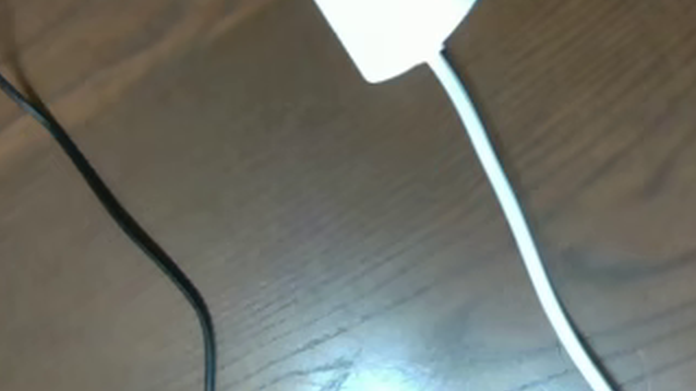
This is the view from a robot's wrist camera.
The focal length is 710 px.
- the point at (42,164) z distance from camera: 36.7 centimetres
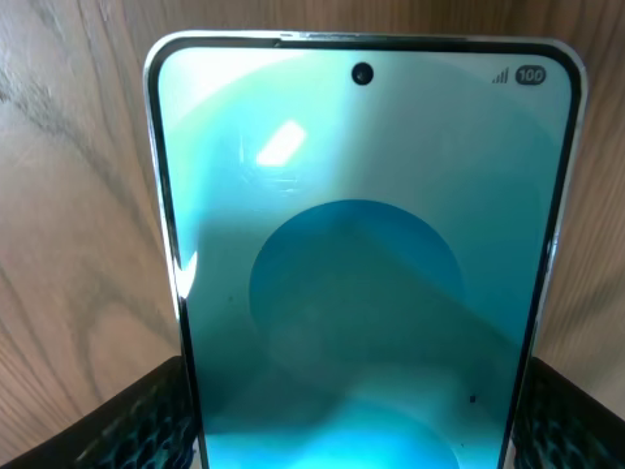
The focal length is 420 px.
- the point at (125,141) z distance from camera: 19.0 centimetres
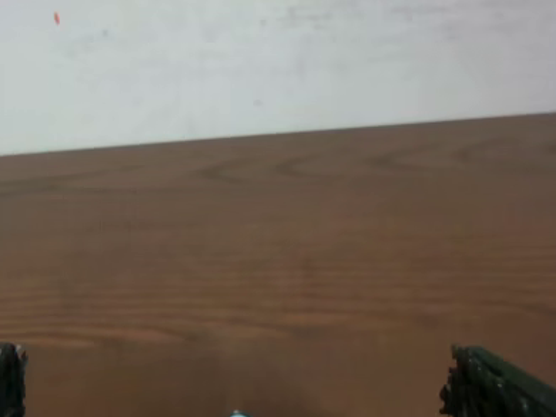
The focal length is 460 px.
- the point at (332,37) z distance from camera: 56.2 centimetres
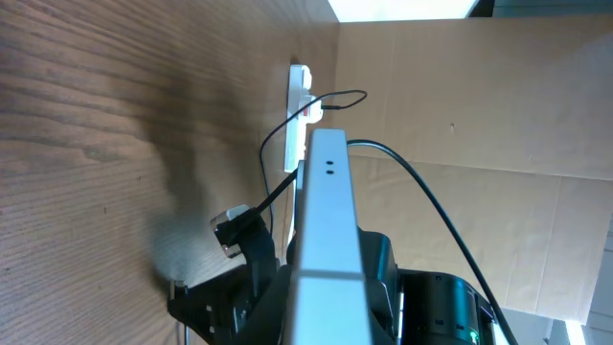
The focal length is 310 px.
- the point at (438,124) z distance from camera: 90.9 centimetres
